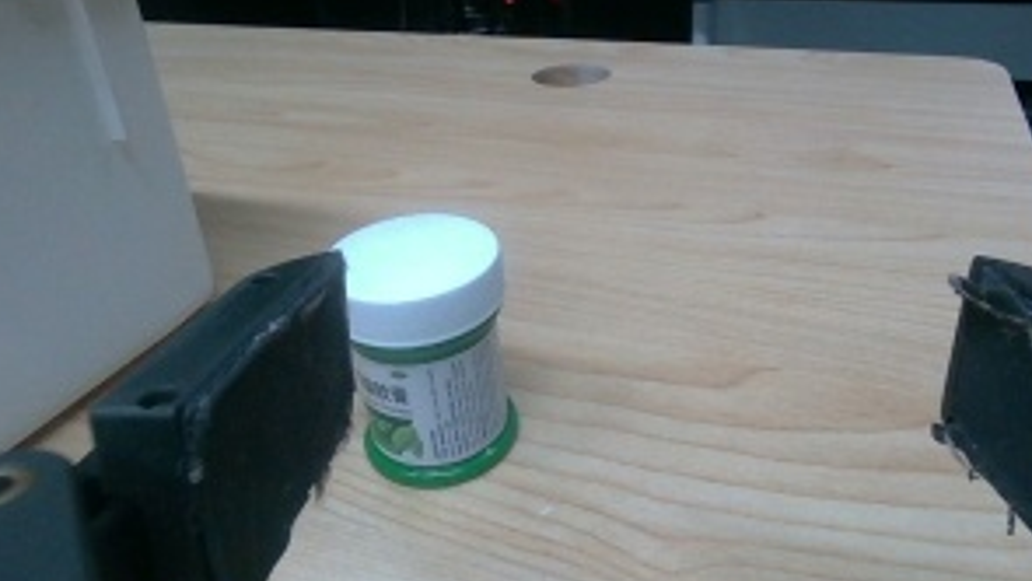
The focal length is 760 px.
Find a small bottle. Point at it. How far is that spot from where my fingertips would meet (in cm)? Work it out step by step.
Where the fingertips would meet: at (632, 306), depth ~ 11.2 cm
Small bottle: at (428, 285), depth ~ 16.3 cm
Ahead = object depth - fingertip depth = 16.3 - 11.2 = 5.1 cm
Right of the fingertips ~ -4.0 cm
Down from the fingertips ~ -0.2 cm
Distance = sqrt(ahead**2 + right**2 + down**2) = sqrt(5.1**2 + (-4.0)**2 + (-0.2)**2) = 6.5 cm
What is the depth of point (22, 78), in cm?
18.3
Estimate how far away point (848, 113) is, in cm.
39.6
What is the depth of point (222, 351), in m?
0.071
